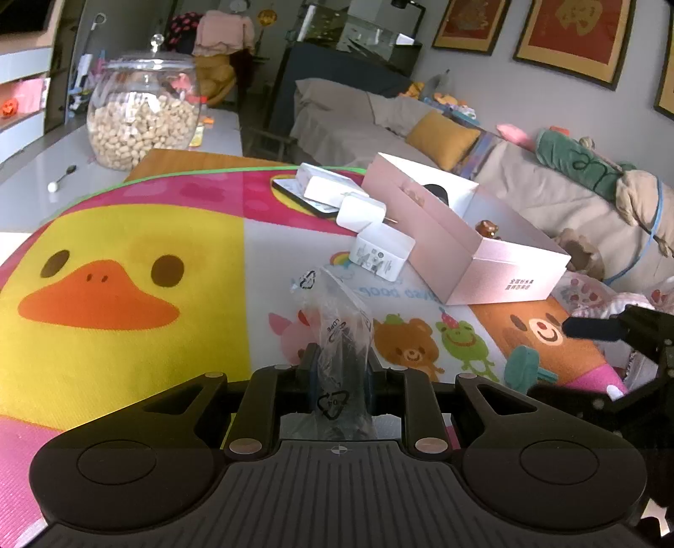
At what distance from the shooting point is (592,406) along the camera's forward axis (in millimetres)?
120

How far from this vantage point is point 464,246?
9.39 inches

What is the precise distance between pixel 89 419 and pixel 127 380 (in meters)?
0.028

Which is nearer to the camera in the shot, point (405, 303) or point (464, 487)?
point (464, 487)

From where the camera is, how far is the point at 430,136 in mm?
1430

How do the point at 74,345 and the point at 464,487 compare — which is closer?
the point at 464,487

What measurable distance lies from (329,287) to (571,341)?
299mm

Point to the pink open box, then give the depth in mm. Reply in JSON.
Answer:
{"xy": [455, 249], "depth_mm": 247}

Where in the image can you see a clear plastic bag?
(337,329)

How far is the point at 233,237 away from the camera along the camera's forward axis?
0.777 ft

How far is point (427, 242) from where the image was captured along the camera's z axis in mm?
276

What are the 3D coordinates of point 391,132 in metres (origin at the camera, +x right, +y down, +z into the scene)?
(0.339, -0.929, 1.845)

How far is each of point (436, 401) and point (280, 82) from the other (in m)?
2.352

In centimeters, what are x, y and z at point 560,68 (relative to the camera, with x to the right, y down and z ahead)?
(110.4, -104.2, 100.8)

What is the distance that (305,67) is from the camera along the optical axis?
6.092ft

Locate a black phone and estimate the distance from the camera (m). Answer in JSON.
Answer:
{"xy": [297, 196], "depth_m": 0.328}

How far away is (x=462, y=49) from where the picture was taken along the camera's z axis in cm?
163.7

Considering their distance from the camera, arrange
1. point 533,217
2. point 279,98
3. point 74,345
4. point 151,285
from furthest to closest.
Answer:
1. point 279,98
2. point 533,217
3. point 151,285
4. point 74,345

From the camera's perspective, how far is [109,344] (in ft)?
0.414

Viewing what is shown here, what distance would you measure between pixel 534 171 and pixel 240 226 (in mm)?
1224

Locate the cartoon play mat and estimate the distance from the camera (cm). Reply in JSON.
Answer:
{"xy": [127, 236], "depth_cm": 19.1}
